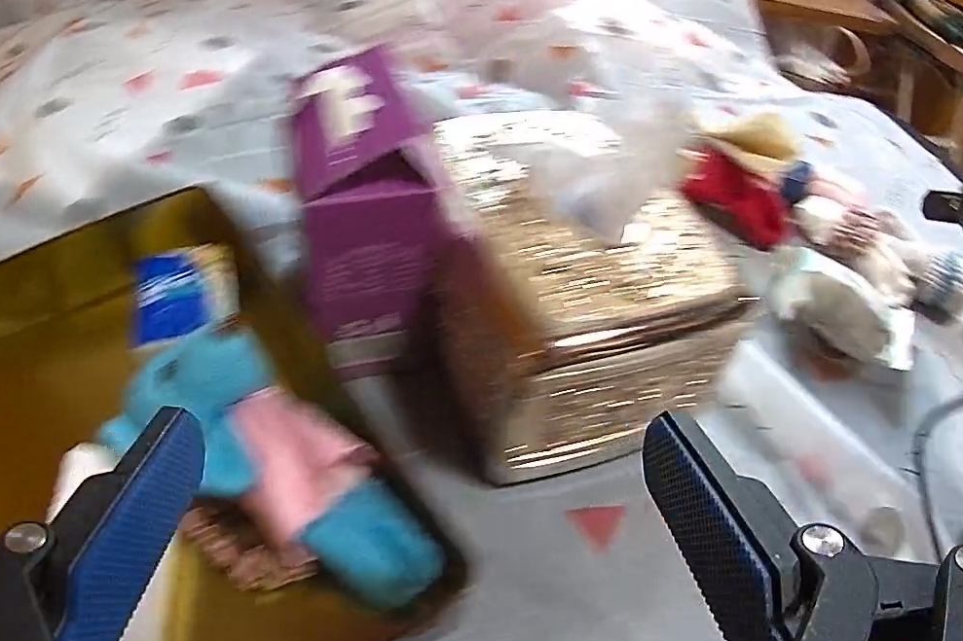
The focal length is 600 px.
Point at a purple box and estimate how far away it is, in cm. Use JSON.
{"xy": [358, 146], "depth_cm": 23.4}
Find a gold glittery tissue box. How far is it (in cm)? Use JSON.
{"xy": [570, 335], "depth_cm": 20.8}
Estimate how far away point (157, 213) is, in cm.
33.9
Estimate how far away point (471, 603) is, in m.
0.22
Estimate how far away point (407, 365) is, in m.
0.31
